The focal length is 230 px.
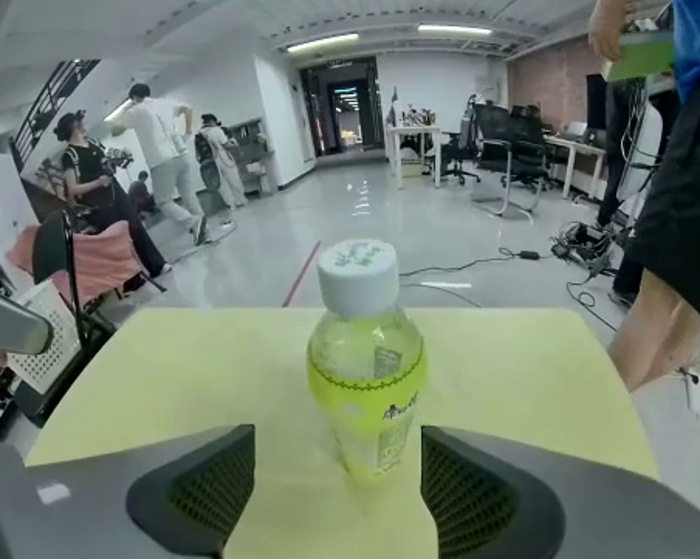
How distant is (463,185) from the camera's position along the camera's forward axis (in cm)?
292.2

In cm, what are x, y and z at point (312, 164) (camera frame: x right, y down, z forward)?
(-89.9, -284.2, 554.3)

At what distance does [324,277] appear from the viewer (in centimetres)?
8.5

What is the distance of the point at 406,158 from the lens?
3546mm

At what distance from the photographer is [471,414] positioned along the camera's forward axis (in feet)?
0.72

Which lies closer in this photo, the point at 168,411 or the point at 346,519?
the point at 346,519

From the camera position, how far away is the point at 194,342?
36.4cm

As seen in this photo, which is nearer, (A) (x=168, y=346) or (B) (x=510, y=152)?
(A) (x=168, y=346)

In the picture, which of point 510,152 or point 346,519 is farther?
point 510,152

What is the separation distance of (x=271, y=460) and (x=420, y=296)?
992 mm

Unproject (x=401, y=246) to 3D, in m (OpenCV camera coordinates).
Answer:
(0.343, -0.218, 1.548)

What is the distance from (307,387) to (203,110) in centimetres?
492.2

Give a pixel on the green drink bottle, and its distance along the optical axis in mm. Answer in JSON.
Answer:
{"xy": [366, 360], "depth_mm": 88}

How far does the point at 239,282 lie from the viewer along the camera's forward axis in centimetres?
143.2

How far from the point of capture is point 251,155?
3577mm

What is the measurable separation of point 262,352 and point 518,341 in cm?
38.3

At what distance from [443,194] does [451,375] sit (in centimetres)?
274.4

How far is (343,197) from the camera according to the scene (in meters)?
2.85
